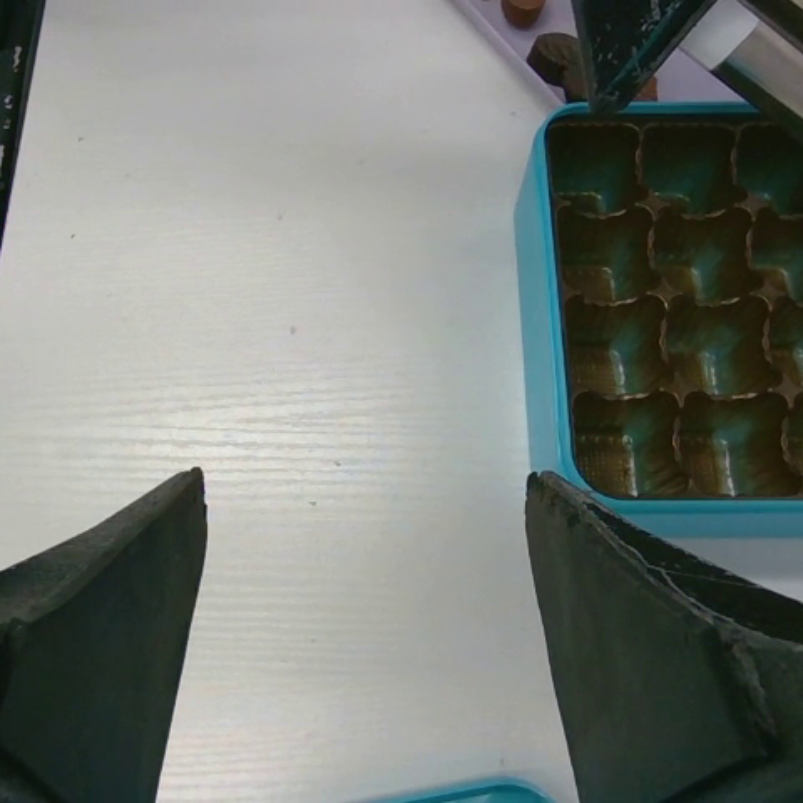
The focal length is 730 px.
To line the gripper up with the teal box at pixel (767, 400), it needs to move 6.3 inches right.
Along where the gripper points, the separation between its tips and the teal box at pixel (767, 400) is 4.0 inches.
